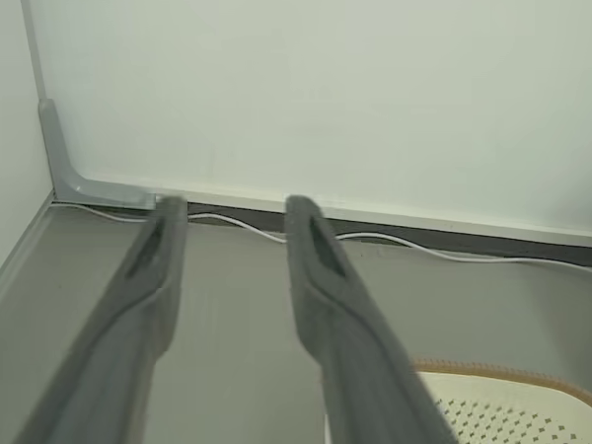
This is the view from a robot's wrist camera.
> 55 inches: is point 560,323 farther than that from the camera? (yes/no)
No
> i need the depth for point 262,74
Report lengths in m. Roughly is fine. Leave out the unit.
0.65
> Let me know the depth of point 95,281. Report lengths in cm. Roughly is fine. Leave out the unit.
66
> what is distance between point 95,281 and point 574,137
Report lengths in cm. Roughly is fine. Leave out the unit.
71
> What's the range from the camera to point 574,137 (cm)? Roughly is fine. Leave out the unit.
72
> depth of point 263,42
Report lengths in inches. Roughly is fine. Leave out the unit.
24
